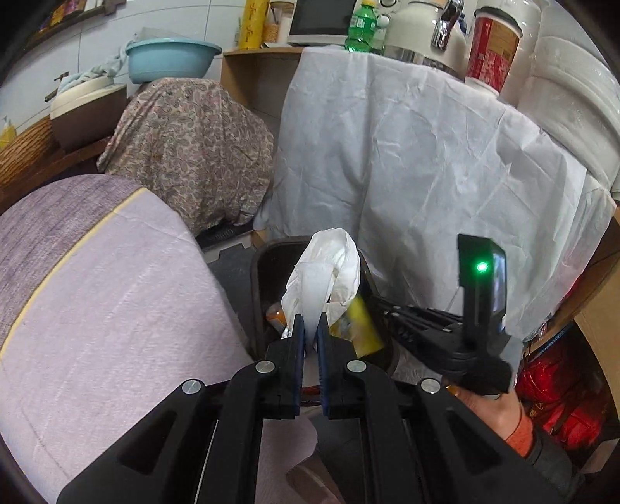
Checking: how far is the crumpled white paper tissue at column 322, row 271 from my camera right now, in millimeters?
Depth: 116 mm.
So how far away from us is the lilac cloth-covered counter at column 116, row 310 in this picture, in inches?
Its depth is about 5.5 in.
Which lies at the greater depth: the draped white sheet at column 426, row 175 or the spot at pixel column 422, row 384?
The draped white sheet at column 426, row 175 is farther.
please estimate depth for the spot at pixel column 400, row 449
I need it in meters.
The spot at pixel column 400, row 449 sits about 0.041 m away.
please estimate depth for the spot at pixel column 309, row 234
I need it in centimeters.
Somewhere near 60.7 cm.
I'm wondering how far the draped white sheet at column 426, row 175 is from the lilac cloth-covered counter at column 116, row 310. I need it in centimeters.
About 41.8 cm apart.
